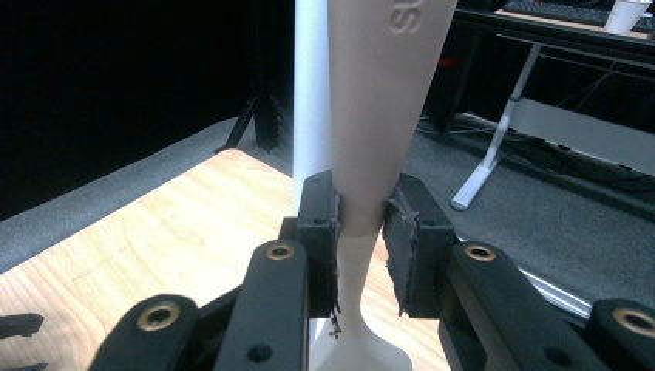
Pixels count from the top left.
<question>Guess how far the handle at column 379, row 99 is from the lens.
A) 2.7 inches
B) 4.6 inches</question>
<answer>A)</answer>
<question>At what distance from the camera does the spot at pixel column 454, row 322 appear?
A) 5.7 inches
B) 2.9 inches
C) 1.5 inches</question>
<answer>B)</answer>
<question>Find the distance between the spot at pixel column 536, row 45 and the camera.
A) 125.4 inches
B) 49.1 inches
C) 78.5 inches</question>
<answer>B)</answer>
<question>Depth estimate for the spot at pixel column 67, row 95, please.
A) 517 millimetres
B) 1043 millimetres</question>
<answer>B)</answer>
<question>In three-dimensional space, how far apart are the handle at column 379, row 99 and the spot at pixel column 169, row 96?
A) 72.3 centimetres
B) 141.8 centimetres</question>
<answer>B)</answer>
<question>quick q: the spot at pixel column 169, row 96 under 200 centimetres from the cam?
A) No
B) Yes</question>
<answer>B)</answer>
